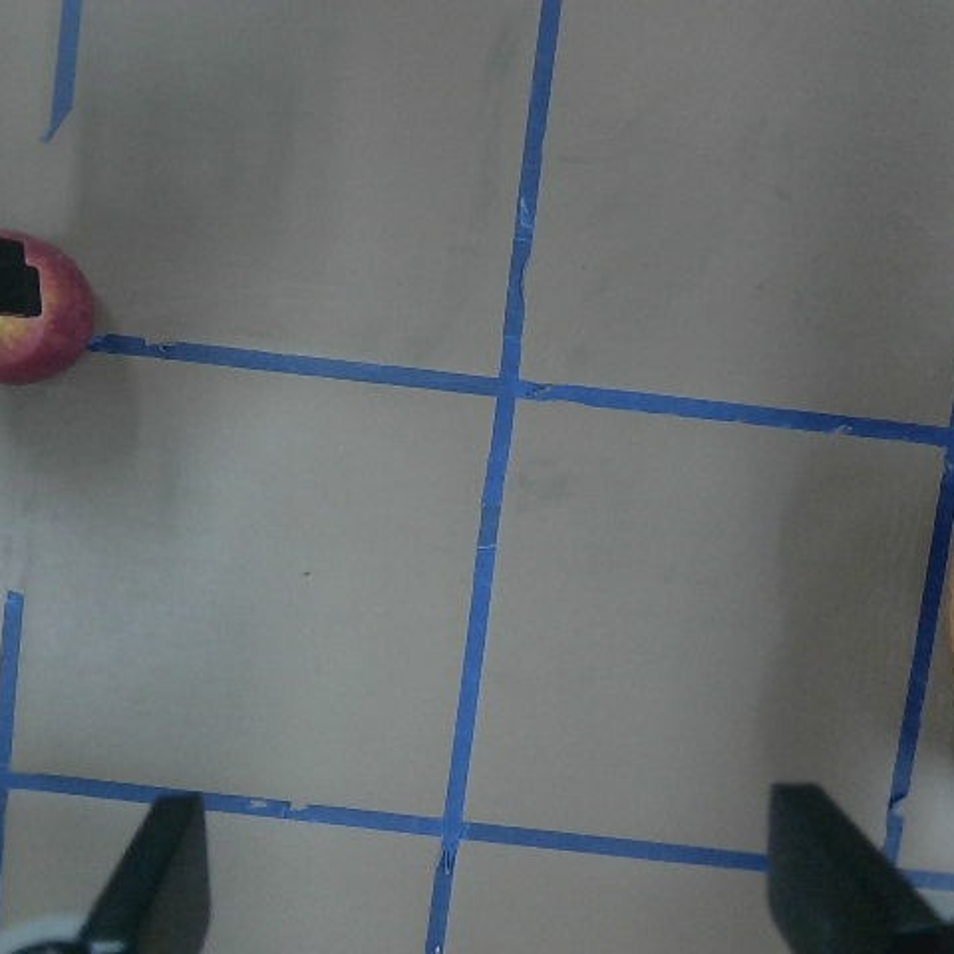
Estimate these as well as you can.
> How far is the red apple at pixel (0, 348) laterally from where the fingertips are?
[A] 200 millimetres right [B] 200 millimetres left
[B]
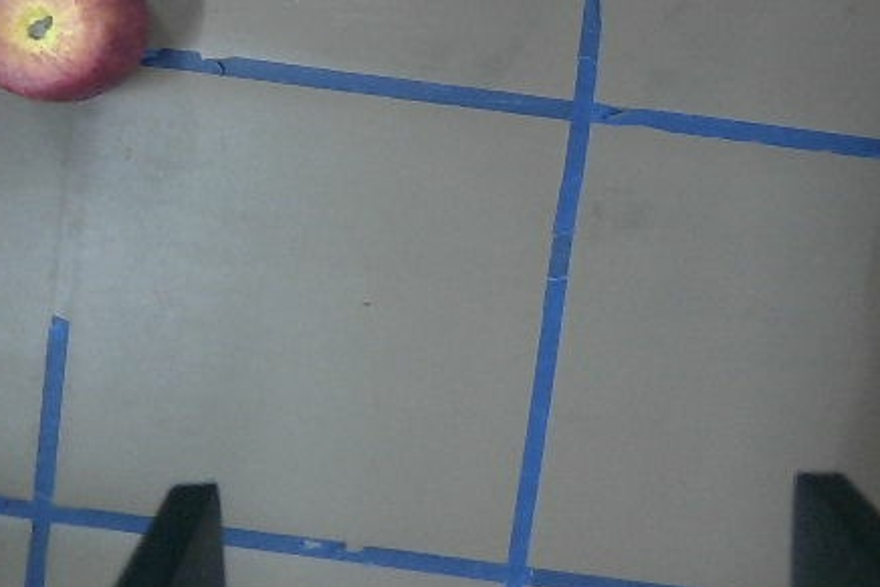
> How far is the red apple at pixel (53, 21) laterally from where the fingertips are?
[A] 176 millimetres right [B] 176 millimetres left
[B]
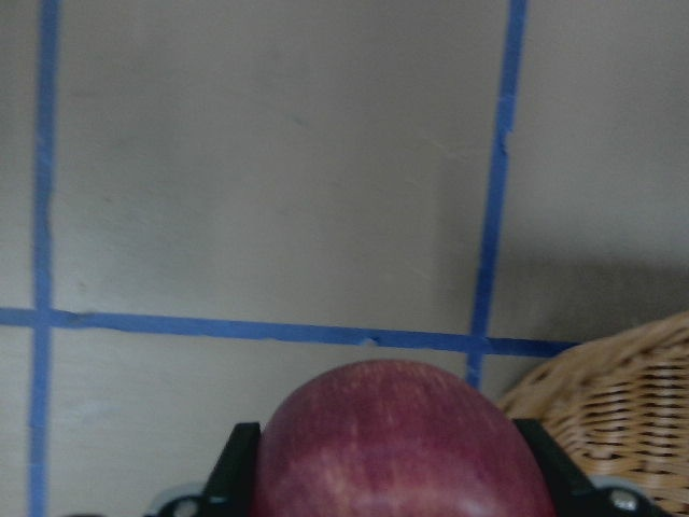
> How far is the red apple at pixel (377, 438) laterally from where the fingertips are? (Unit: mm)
4 millimetres left
